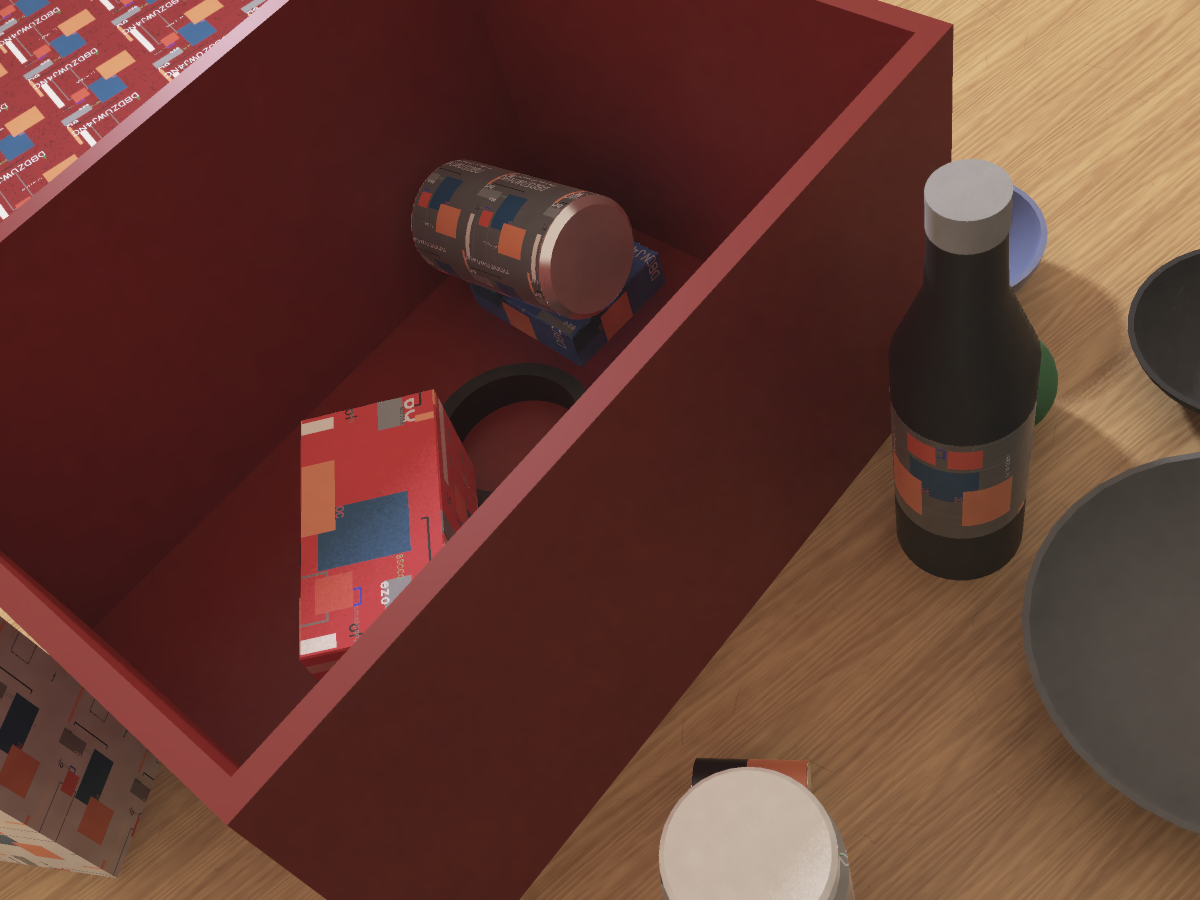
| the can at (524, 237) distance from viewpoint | 67.0 centimetres |
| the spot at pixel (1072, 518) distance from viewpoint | 58.1 centimetres |
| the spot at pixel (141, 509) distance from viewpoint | 70.2 centimetres |
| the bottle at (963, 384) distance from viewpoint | 50.8 centimetres |
